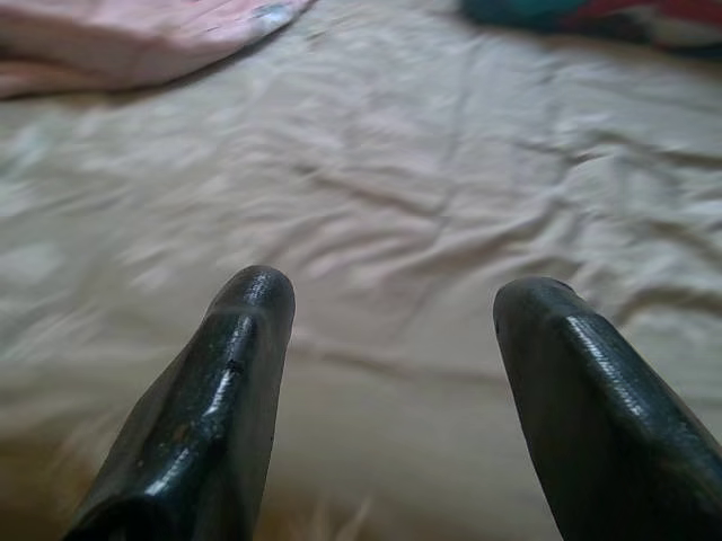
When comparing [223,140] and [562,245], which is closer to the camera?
[562,245]

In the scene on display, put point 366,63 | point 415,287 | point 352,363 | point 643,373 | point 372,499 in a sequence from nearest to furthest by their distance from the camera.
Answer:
1. point 643,373
2. point 372,499
3. point 352,363
4. point 415,287
5. point 366,63

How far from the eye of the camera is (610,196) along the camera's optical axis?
21.25 inches

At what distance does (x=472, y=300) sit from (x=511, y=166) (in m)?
0.253

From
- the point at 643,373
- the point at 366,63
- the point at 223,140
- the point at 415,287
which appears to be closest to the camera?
the point at 643,373

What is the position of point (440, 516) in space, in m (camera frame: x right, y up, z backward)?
(0.048, -0.147, -0.269)

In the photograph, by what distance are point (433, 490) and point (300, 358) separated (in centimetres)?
12.5

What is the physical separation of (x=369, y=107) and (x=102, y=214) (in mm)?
383

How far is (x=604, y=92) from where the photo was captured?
31.14 inches

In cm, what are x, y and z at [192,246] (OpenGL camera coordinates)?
(-14.8, 2.0, -40.3)

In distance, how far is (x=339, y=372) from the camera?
1.070 ft

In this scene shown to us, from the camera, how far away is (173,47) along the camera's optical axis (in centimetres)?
59.2

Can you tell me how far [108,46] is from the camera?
1.839 ft

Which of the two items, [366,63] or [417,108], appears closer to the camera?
[417,108]

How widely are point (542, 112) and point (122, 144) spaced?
23.17 inches

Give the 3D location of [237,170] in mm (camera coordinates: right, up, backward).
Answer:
(-134, 108, -497)

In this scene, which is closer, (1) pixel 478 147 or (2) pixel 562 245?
(2) pixel 562 245

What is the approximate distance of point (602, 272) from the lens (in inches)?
17.15

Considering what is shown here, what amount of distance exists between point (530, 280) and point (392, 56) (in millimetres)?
799

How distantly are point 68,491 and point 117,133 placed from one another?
39.0 cm

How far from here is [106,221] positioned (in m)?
0.414

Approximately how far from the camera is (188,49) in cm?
60.8

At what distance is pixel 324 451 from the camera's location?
0.939 feet
